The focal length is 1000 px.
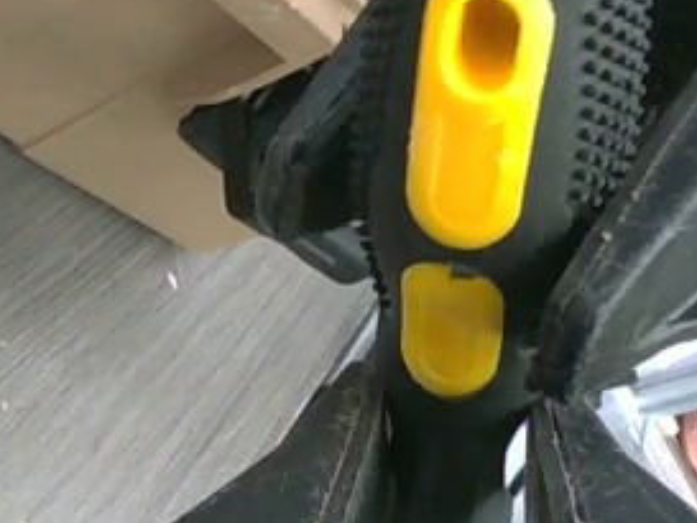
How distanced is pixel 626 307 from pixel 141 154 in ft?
1.049

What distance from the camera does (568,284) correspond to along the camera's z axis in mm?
106

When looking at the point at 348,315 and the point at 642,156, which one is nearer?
the point at 642,156

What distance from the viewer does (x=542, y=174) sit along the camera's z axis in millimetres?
100

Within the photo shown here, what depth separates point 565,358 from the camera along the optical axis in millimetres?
106

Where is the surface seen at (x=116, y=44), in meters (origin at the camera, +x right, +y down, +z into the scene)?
(-0.077, -0.073, 0.349)

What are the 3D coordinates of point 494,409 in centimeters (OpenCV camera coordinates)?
(1.8, 1.8, 12.0)

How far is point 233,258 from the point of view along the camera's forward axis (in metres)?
0.513

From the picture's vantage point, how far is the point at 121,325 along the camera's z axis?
0.441 meters

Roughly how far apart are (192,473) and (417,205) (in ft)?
1.184

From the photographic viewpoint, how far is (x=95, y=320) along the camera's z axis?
0.430 m

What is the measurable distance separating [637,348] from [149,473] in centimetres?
33.4

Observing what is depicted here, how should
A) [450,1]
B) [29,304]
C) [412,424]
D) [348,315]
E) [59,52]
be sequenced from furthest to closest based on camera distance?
[348,315], [29,304], [59,52], [412,424], [450,1]

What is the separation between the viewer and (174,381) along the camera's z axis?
45.5 cm

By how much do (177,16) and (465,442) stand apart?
243 mm

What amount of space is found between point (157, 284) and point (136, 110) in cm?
10.7

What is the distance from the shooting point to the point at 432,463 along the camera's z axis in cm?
12.4

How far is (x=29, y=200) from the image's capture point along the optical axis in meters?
0.422

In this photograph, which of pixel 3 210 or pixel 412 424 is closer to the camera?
pixel 412 424

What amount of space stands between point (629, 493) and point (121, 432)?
13.88 inches

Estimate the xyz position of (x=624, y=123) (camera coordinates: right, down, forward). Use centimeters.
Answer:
(3.0, -1.5, 10.6)

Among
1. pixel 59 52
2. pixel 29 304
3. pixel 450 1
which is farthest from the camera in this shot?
pixel 29 304

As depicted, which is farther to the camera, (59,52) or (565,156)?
(59,52)
